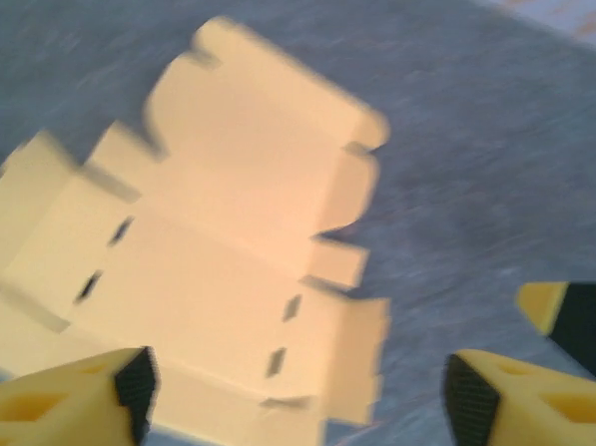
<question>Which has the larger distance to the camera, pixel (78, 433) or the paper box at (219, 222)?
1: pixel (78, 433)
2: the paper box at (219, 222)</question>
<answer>2</answer>
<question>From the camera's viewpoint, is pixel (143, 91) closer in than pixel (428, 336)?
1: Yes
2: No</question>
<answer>1</answer>
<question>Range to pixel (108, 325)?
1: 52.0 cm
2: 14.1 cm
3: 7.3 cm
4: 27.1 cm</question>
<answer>4</answer>
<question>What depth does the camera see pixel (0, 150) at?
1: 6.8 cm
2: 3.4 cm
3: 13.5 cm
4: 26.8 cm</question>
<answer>4</answer>
